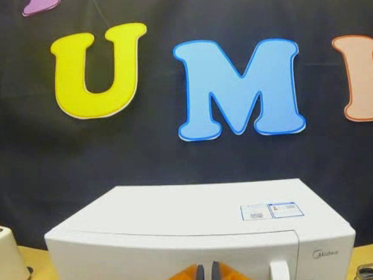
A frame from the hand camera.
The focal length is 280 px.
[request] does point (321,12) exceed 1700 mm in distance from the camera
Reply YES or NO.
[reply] NO
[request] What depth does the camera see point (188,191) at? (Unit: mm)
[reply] 482 mm
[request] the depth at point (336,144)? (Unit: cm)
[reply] 69.8 cm
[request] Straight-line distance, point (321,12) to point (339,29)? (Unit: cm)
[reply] 8.3 cm
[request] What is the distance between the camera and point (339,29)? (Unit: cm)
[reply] 69.2 cm
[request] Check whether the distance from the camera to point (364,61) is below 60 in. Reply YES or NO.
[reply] YES
